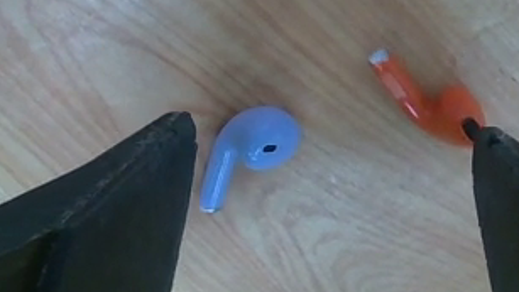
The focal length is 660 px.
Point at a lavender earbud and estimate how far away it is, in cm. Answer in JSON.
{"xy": [259, 139], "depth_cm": 15.8}
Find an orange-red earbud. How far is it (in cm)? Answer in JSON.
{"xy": [443, 113], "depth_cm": 16.4}
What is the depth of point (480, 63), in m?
0.163
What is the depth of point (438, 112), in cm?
16.4
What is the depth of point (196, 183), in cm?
16.7
